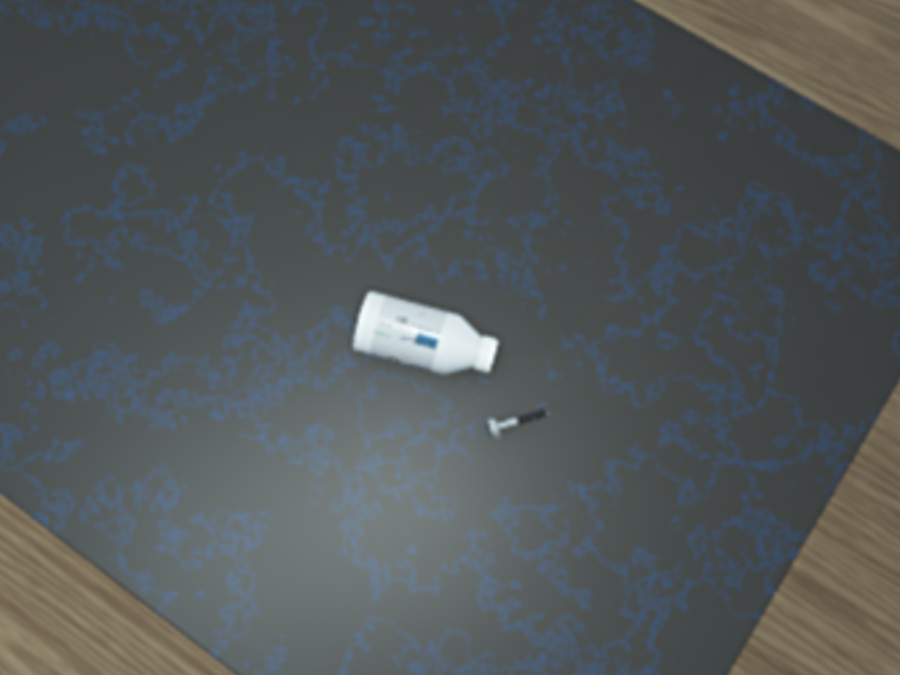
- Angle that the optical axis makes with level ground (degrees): 71°
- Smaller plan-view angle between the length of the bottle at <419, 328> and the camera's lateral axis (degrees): 15°
